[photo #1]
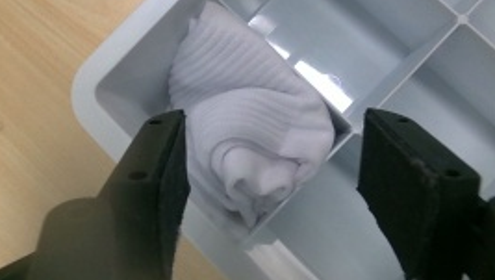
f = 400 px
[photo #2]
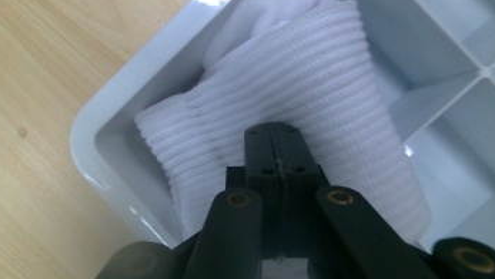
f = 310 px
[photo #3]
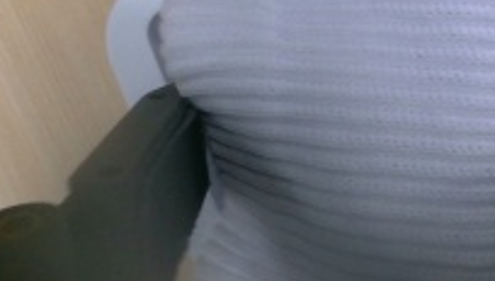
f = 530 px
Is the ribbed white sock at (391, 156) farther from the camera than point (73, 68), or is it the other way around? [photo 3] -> point (73, 68)
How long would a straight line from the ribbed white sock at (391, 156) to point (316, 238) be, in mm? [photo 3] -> ~20 millimeters
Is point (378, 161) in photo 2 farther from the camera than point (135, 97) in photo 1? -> no
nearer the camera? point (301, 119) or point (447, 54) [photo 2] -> point (301, 119)
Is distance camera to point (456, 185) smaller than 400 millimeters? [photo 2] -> yes
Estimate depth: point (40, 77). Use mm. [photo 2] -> ~179 millimeters
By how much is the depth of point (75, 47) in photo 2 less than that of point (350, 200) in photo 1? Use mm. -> 31 millimeters
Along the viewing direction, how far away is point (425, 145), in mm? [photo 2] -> ~167 millimeters
